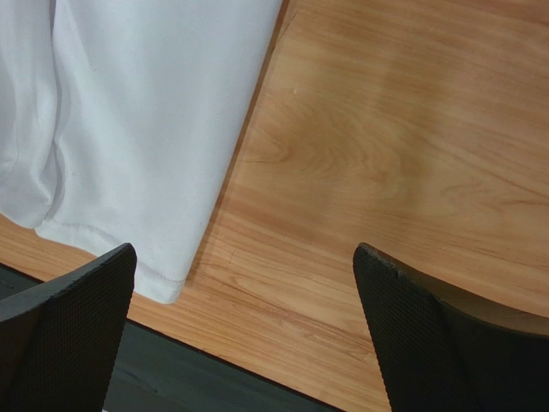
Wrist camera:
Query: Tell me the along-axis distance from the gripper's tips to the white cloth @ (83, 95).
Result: Approximately 10 cm.
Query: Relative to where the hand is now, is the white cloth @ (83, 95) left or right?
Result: The answer is left.
